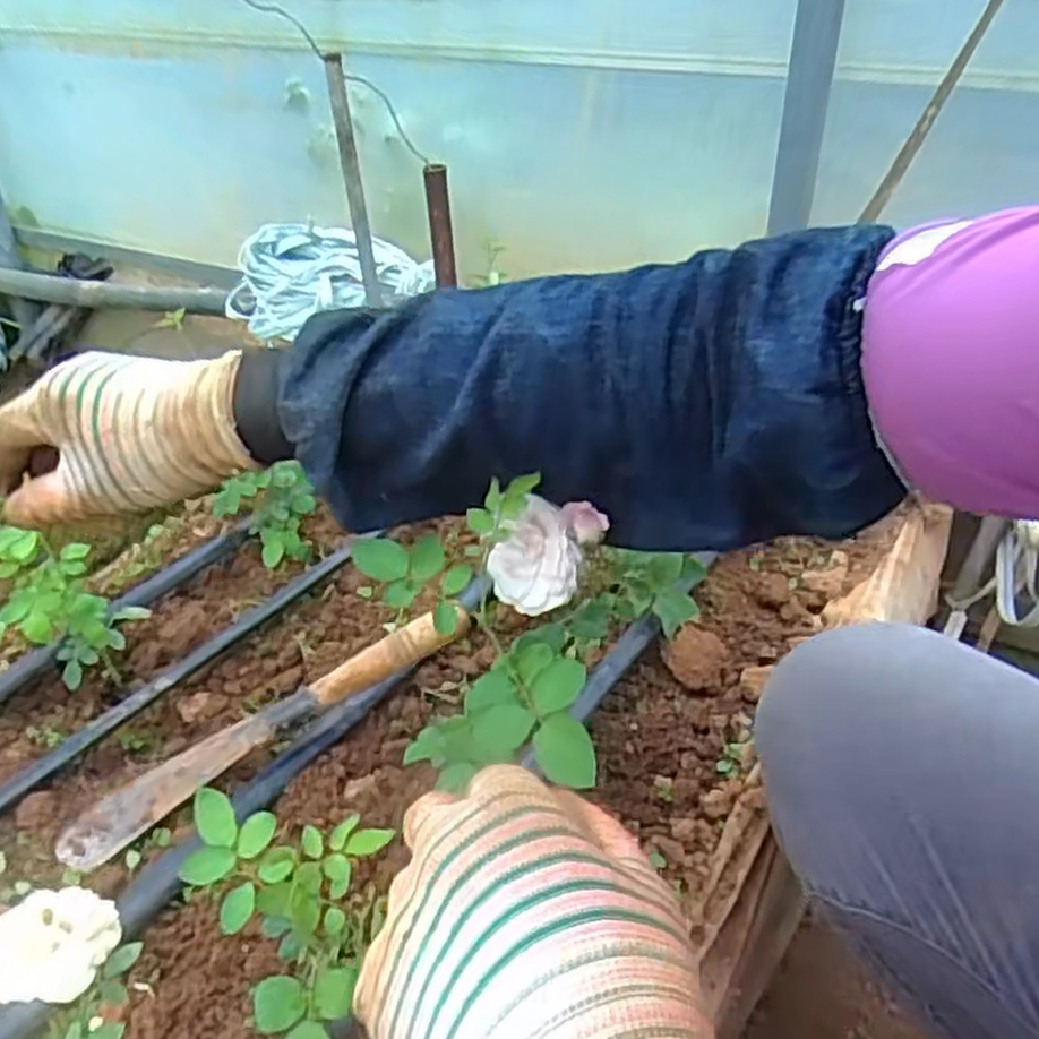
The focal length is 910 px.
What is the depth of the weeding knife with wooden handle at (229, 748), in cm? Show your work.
Opposite edges: (65, 866), (465, 610)
Actual size ≈ 29.3 cm
Size in pixels = √((465 − 65)² + (866 − 610)²) = 475 px
Depth = focal length × actual size / size in pixels = 910 × 29.3 / 475 = 56.1 cm
